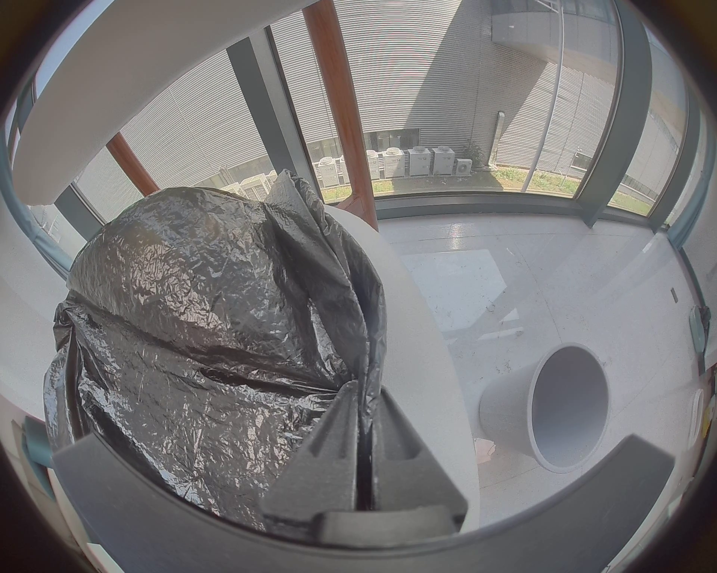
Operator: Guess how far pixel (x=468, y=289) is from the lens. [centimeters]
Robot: Maybe 55.6 cm.
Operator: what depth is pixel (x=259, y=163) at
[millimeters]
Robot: Approximately 588 mm.
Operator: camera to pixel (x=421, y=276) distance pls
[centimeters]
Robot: Its depth is about 60.2 cm.
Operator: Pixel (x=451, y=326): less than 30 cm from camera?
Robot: no
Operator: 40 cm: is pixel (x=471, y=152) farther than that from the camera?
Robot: yes
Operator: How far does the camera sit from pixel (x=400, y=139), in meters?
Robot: I'd say 0.554 m.
